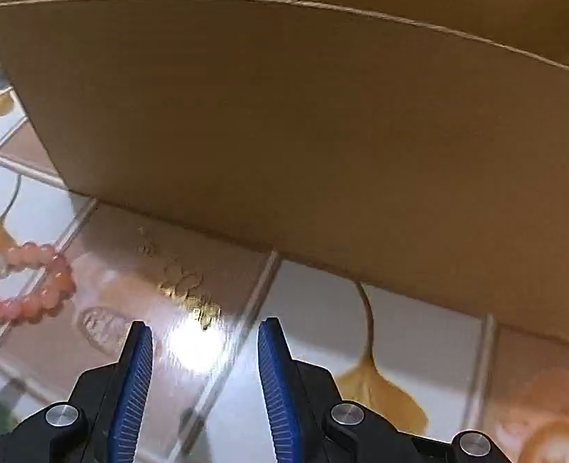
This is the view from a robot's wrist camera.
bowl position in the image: no bowl in this image
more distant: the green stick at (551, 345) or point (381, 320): not in this picture
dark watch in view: NO
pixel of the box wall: (334, 123)
